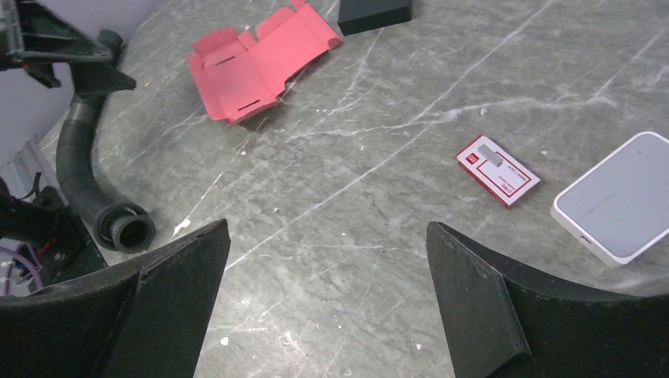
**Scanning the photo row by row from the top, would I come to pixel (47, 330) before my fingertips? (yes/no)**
No.

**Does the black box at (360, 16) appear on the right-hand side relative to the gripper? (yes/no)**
Yes.

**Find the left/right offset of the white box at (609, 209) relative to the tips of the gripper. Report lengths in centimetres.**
22.5cm right.

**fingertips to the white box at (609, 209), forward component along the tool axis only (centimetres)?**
8.4cm.

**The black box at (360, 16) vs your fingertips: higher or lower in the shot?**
Higher.

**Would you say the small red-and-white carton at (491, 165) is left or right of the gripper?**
Right.

